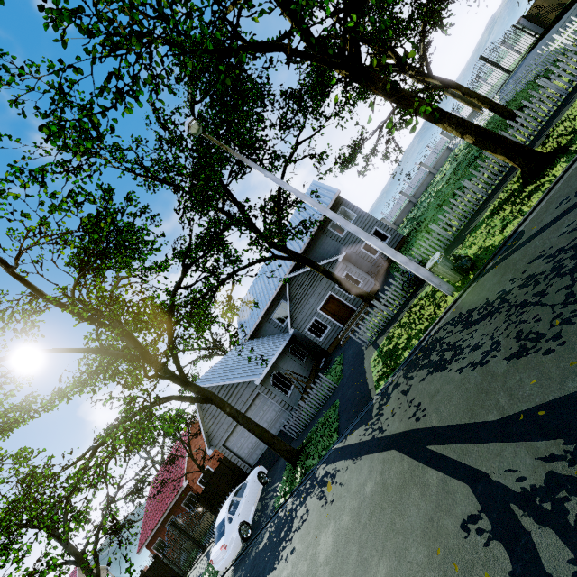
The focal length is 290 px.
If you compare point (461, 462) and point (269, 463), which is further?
point (269, 463)

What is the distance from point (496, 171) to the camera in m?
11.2

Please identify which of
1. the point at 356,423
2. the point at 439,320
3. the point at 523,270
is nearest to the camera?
the point at 523,270

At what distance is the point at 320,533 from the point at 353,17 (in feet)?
34.3

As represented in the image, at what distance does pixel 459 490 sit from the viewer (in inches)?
172

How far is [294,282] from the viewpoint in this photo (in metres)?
21.0

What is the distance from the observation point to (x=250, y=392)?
17.7 meters

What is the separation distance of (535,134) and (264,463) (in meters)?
20.4

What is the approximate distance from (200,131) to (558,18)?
1295 inches

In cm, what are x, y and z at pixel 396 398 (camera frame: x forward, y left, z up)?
(813, -304, -309)

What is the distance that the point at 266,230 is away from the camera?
39.1 feet

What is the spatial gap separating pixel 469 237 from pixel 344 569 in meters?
10.2

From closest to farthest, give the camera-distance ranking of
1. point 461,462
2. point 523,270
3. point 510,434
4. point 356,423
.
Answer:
point 510,434
point 461,462
point 523,270
point 356,423

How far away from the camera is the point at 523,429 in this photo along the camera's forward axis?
13.3 ft

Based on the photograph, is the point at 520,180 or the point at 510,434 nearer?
the point at 510,434

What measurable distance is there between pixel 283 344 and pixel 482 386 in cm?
1756

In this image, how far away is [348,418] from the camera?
1052 centimetres

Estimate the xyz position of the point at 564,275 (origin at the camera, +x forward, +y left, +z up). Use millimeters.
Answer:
(5125, -4909, 232)

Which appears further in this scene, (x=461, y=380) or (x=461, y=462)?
(x=461, y=380)

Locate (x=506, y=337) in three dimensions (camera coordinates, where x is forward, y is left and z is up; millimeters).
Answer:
(5516, -4163, -939)

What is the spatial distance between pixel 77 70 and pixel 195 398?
11.8m

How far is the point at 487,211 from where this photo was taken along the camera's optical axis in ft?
34.0

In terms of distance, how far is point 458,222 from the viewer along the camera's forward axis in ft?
38.7
